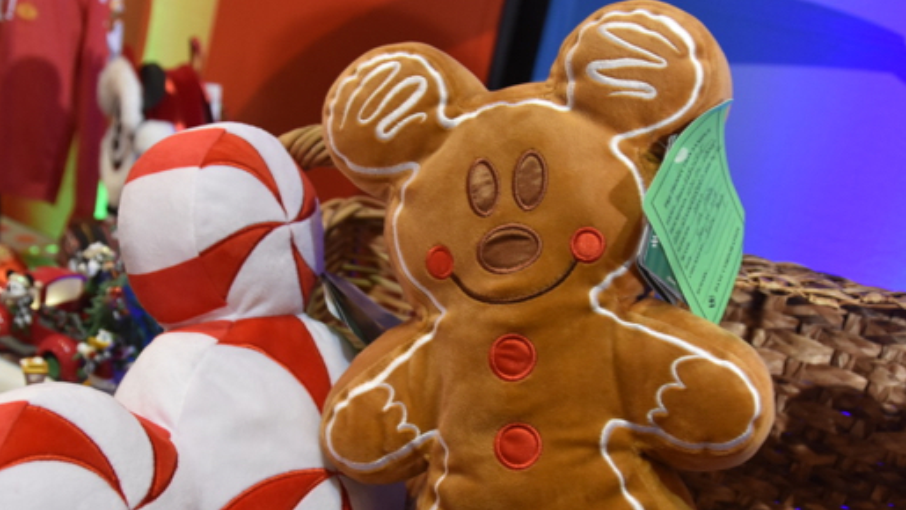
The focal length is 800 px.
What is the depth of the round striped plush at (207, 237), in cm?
65.8
